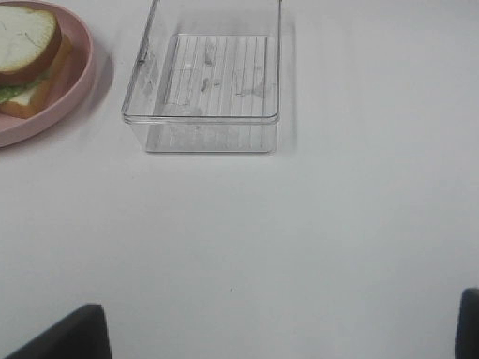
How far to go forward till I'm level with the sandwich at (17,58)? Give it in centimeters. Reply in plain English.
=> The gripper's remaining advance to be level with the sandwich at (17,58) is 35.9 centimeters.
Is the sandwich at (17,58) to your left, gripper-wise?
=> Yes
